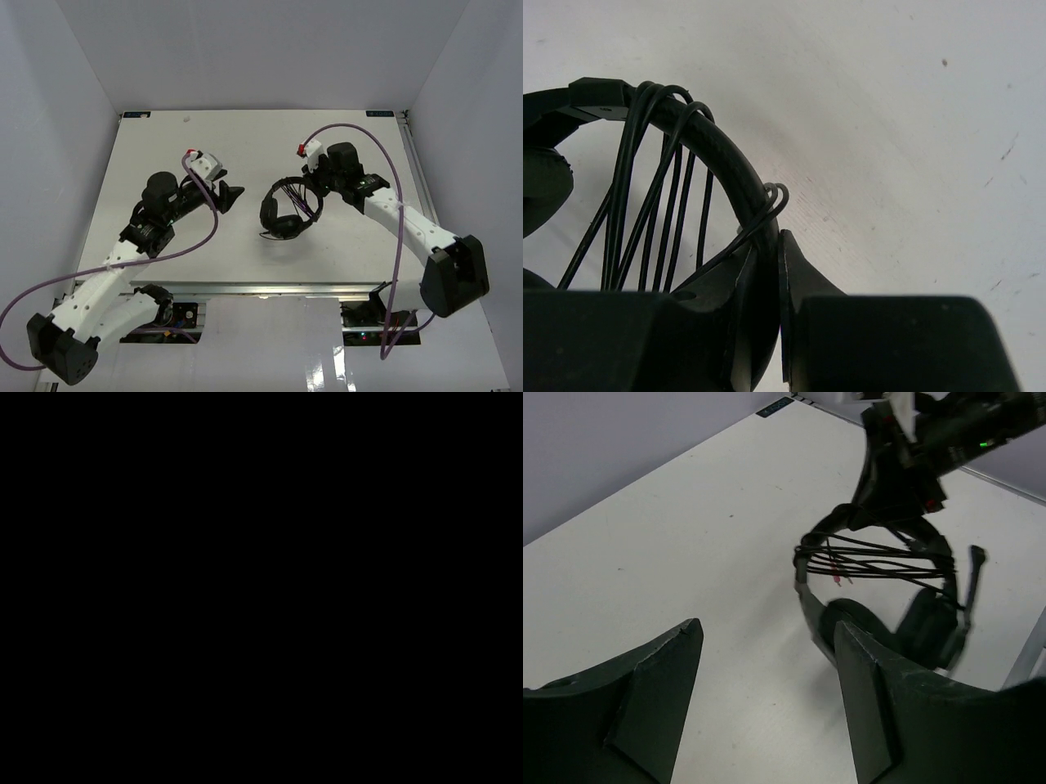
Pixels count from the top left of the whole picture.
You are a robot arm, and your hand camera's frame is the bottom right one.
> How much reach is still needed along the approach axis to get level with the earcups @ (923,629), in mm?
69
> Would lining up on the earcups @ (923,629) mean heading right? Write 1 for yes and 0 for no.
1
